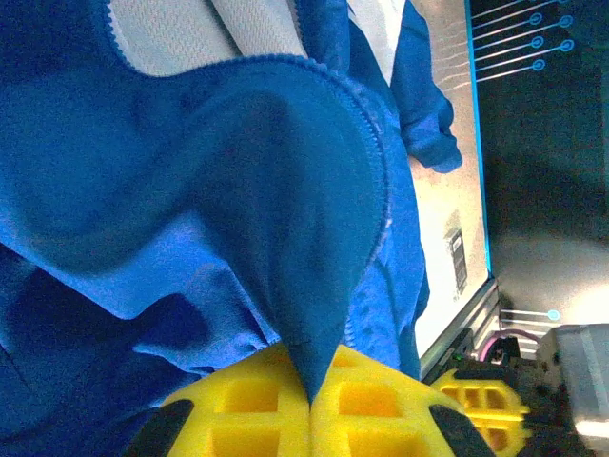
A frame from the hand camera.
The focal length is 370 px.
[request] Who's closer to the camera, the spot at column 561, row 313 or the spot at column 130, row 43?
[reply] The spot at column 130, row 43
[request] Of the spot at column 479, row 370 and the spot at column 420, row 138, which has the smaller depth?
[reply] The spot at column 479, row 370
[request] What depth does the camera see the spot at column 470, row 438 at?
[reply] 2.2 in
[request] What is the distance between the spot at column 130, row 43 and the spot at column 561, row 313, measured point to point?
[reply] 29.6 in
[request] How far back from the lens is the spot at column 473, row 369?
[reply] 8.5 in
